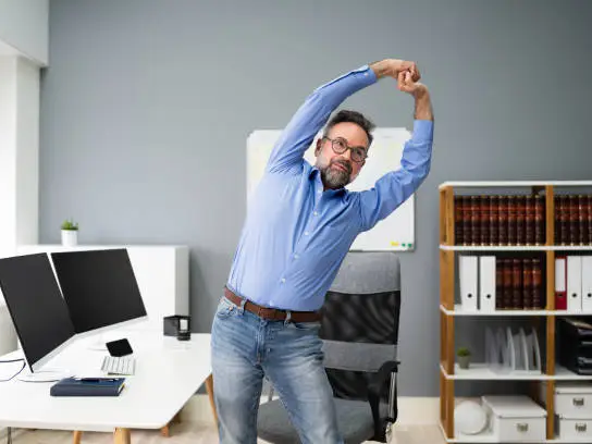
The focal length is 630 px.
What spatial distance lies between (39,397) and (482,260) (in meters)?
2.59

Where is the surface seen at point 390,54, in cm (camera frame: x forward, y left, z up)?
(418, -62, 110)

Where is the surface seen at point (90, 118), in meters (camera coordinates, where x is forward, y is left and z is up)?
(4.27, 1.39, 0.70)

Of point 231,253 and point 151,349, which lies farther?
point 231,253

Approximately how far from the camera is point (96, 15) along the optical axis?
14.0 ft

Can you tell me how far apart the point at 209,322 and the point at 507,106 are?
7.93ft

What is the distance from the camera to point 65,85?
428 centimetres

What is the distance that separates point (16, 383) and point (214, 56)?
8.81 ft

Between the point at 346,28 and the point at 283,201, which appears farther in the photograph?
the point at 346,28

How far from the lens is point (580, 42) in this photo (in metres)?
4.14

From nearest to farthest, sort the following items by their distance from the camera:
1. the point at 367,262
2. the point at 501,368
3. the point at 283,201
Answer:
1. the point at 283,201
2. the point at 367,262
3. the point at 501,368

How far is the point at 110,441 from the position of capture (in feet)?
12.2

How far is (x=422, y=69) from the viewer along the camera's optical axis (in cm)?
417

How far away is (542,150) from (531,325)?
3.72 ft

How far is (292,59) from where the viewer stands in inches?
165

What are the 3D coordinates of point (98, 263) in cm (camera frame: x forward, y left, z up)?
(278, 87, -18)

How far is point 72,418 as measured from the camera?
1792mm

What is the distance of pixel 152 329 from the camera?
3856mm

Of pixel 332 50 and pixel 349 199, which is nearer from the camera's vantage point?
pixel 349 199

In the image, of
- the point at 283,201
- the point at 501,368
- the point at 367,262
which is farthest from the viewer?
the point at 501,368

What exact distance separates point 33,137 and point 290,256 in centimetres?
297

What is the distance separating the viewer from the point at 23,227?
13.4 feet

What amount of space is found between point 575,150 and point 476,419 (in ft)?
6.02
